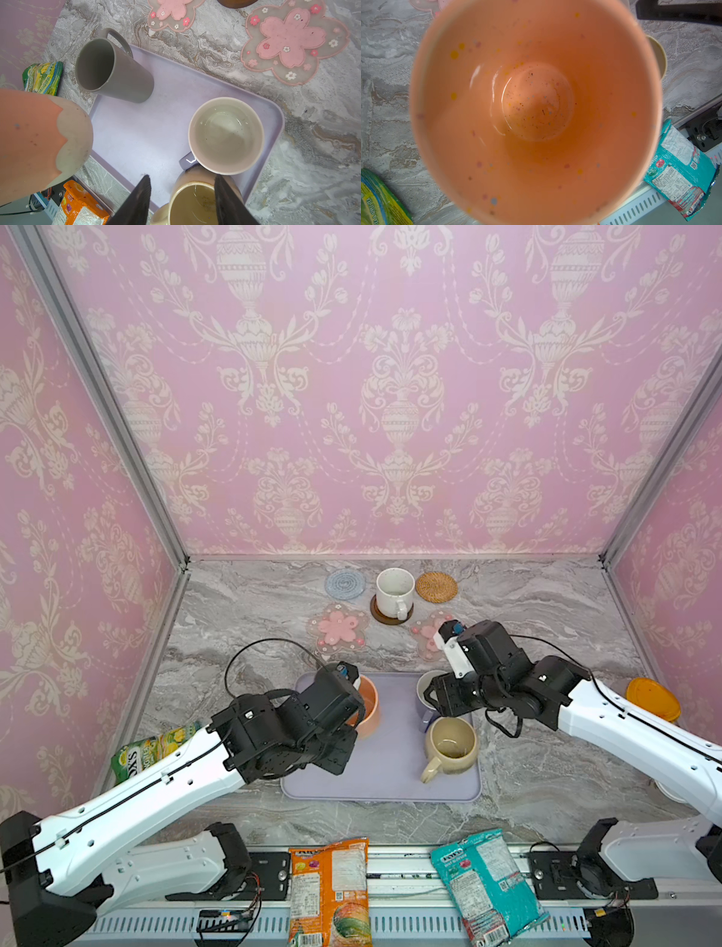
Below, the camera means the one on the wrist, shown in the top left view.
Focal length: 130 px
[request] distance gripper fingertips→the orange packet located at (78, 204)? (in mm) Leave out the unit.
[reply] 330
